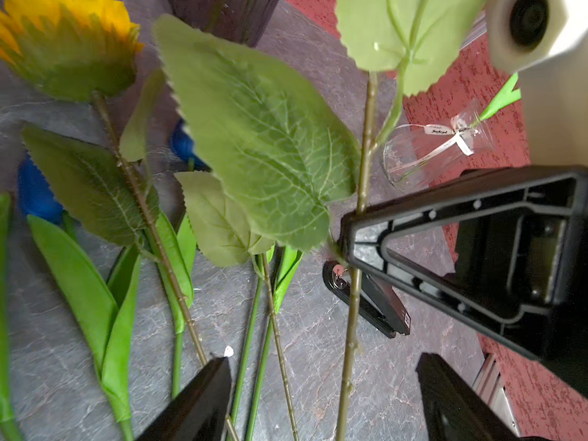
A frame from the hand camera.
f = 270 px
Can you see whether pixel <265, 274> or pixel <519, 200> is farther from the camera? pixel <265, 274>
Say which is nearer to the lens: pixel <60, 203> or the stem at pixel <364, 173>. stem at pixel <364, 173>
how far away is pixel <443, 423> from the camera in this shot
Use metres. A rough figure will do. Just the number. 0.08
